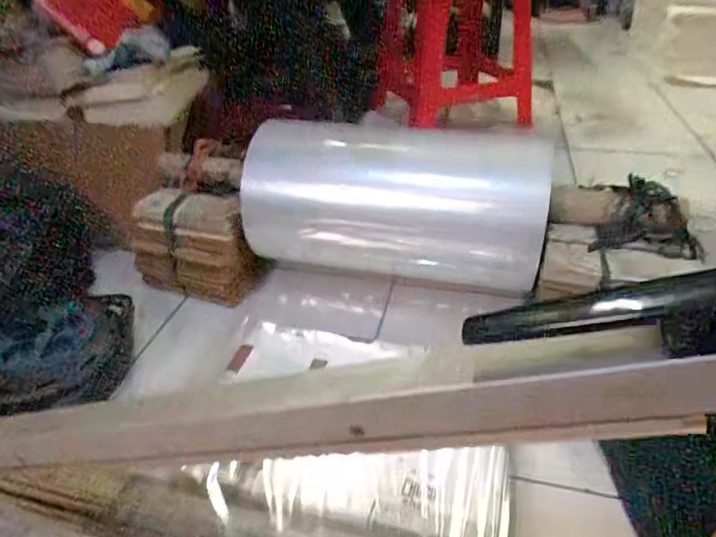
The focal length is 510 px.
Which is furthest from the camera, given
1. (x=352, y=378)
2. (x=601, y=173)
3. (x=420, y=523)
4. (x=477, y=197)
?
(x=601, y=173)

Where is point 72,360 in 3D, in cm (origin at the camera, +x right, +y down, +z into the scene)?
(-36.8, 11.8, 65.9)

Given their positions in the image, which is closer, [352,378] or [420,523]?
[352,378]

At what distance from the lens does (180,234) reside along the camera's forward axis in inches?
27.85

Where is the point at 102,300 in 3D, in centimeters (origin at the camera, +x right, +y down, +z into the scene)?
(-35.8, 4.5, 71.7)

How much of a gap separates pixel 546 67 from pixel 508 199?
1.313 meters

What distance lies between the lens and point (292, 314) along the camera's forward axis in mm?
774

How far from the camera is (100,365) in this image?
0.665 metres

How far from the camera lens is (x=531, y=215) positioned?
24.78 inches

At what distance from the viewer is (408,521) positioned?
436 mm

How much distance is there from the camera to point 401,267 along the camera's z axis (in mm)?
670

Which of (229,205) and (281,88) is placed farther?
(281,88)

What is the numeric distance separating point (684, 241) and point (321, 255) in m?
0.441

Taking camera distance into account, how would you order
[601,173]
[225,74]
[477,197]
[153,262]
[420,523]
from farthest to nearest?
[601,173], [225,74], [153,262], [477,197], [420,523]

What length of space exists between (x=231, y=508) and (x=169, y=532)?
55 millimetres

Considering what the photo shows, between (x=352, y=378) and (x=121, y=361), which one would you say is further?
(x=121, y=361)

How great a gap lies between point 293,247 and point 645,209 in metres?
0.439

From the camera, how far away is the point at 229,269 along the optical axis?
729 millimetres

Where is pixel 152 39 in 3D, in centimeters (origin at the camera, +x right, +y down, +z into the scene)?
(-31.2, -34.7, 77.6)

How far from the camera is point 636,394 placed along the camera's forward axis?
0.211 m

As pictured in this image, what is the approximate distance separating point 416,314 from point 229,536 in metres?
0.413

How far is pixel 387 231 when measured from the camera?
2.160ft
